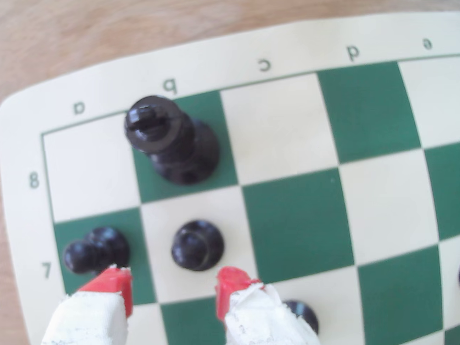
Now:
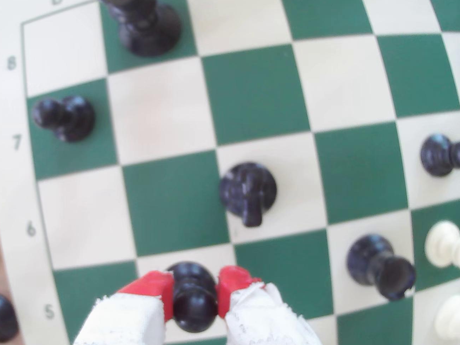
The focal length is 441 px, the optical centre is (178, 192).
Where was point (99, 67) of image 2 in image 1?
[131, 195]
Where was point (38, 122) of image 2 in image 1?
[70, 267]
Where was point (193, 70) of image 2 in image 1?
[234, 201]
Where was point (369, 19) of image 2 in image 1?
[418, 130]
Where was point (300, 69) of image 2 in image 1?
[346, 197]
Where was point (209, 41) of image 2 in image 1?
[251, 168]
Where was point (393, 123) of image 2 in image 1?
[435, 246]
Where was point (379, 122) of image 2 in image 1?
[422, 246]
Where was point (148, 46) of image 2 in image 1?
[183, 175]
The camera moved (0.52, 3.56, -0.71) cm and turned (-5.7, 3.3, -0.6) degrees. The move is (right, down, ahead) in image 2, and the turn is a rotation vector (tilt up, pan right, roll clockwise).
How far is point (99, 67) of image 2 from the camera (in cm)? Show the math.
In image 1: (131, 195)
Lens distortion: too large to triangulate
Depth by eye ≈ 17.1 cm
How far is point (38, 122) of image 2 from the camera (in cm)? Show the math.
In image 1: (70, 267)
Lens distortion: too large to triangulate
Depth by eye ≈ 14.6 cm
